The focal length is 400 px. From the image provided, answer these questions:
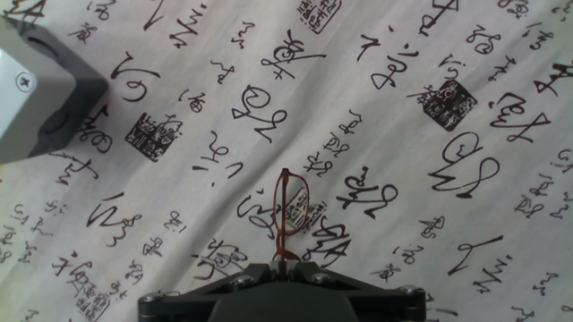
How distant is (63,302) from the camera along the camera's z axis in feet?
1.160

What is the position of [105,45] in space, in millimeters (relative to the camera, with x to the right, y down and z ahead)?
(-141, -86, 312)

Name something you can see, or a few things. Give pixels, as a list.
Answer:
- thin reddish-brown wire-framed glasses [290,215]

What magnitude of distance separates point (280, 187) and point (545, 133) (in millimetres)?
200

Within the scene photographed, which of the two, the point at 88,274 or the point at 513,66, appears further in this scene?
the point at 88,274

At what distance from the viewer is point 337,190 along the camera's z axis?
12.51 inches

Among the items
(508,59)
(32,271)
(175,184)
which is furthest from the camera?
(32,271)

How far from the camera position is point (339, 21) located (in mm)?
296

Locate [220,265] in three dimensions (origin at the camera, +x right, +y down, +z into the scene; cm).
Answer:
(-5.7, 9.0, 33.7)

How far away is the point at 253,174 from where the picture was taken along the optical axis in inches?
12.57

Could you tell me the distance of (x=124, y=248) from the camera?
0.340 m

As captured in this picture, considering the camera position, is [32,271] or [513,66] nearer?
[513,66]

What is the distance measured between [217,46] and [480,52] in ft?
0.630

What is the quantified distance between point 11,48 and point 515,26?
33.1cm

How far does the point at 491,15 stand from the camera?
0.287m

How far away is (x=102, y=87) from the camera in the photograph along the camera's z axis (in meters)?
0.312

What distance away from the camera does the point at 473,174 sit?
30.8 cm

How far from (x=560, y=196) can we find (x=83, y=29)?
38.3 cm
